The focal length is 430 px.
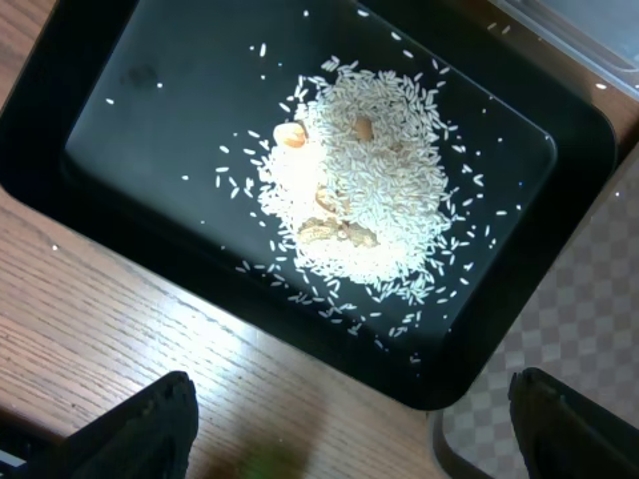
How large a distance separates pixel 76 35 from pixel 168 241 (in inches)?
4.40

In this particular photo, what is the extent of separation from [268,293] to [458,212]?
0.12 metres

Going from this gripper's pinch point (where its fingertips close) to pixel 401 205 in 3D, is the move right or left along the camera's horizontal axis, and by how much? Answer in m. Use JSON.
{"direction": "right", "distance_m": 0.042}

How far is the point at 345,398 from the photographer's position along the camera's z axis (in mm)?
279

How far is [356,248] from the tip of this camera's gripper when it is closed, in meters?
0.16

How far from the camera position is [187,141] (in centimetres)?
24.7

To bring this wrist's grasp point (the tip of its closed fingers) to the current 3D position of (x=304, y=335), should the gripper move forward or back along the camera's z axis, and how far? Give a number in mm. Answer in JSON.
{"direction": "forward", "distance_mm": 153}

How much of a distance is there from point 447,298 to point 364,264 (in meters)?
0.06

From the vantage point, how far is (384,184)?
0.25 metres

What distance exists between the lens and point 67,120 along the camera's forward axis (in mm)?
241

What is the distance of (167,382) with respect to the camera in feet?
0.29

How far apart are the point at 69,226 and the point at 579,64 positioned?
0.29 m

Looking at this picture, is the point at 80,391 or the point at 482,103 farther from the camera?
the point at 80,391

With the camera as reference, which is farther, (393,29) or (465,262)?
(465,262)

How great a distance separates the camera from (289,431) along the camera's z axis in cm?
28.3

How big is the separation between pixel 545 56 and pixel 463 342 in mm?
176

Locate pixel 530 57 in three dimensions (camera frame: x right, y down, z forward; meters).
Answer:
(0.123, -0.106, 0.242)

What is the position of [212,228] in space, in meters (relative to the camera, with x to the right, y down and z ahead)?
(-0.061, -0.007, 0.255)

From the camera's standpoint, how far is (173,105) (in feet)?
0.80

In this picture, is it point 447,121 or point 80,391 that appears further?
point 80,391

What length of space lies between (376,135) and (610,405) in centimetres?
24.2

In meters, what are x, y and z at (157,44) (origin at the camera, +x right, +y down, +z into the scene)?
(-0.087, -0.105, 0.239)

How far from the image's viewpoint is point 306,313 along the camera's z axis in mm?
263

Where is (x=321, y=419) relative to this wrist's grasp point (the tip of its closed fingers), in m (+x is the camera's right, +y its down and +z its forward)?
(-0.004, 0.084, 0.186)

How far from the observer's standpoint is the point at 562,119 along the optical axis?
0.23 metres
